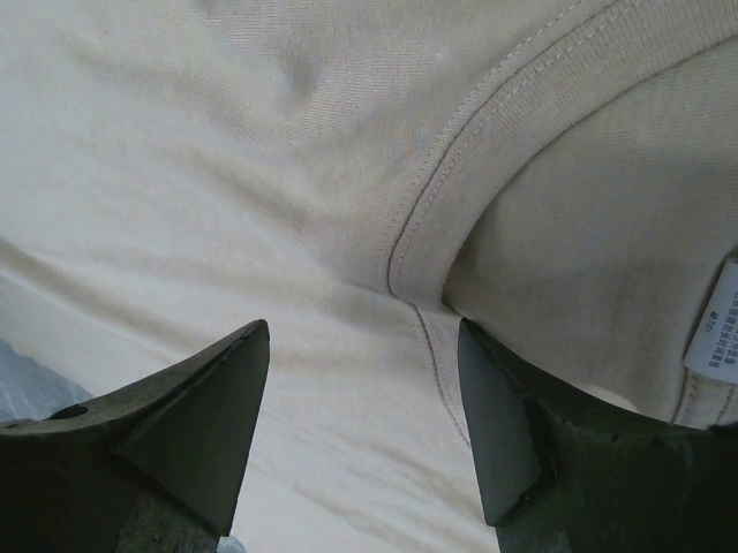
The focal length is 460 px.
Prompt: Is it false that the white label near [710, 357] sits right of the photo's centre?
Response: no

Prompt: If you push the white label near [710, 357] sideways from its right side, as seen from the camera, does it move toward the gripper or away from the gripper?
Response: toward the gripper

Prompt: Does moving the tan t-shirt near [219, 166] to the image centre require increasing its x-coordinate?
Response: yes

